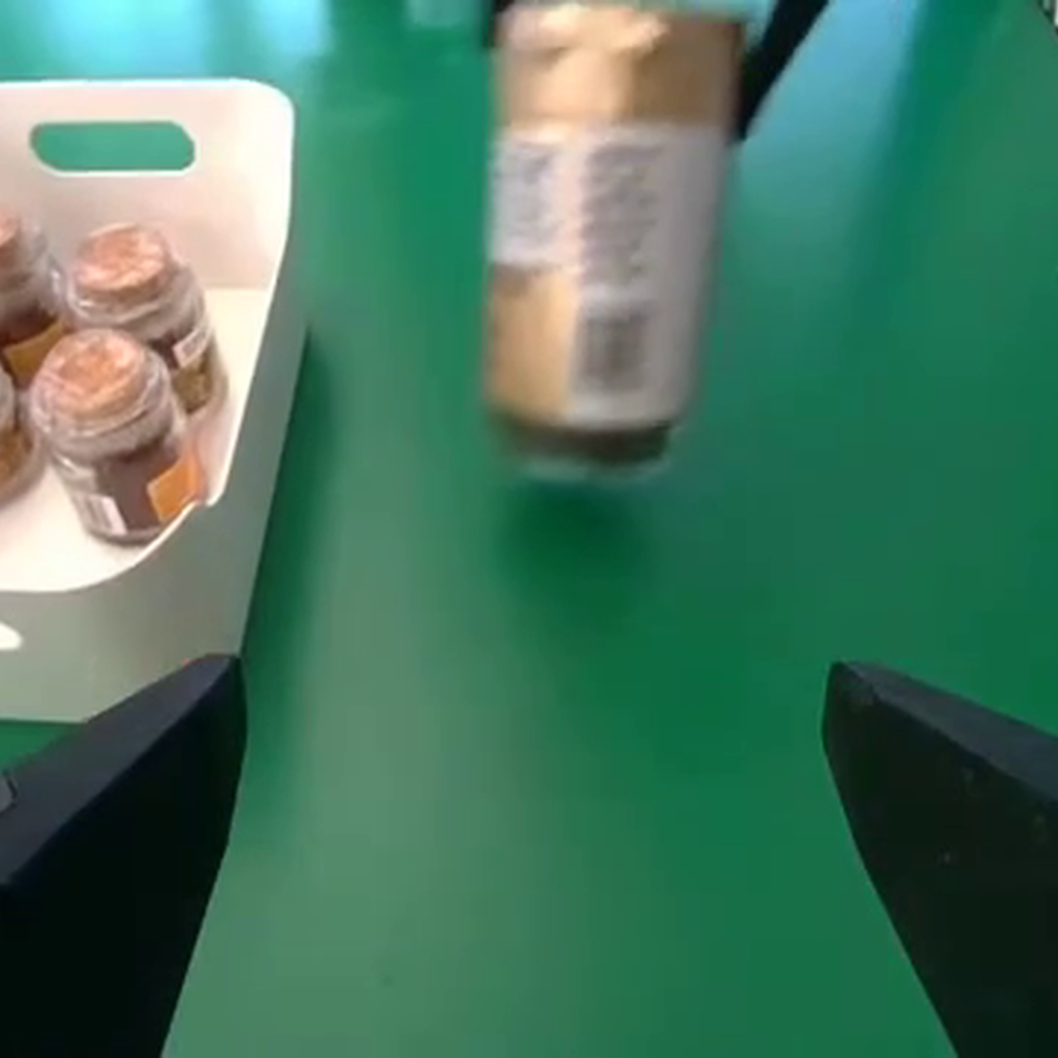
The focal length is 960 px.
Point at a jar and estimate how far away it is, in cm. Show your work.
Position in the image: (609, 239)
Edge pixels: (488, 231), (717, 238)
Size in pixels = sqrt((717 - 488)**2 + (238 - 231)**2) = 229 px
Physical size ~ 5.5 cm
Distance = focal length * physical size / size in pixels = 960 * 5.5 / 229 = 23.1 cm
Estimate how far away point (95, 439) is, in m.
0.258
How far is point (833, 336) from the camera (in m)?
0.342
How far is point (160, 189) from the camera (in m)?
0.333
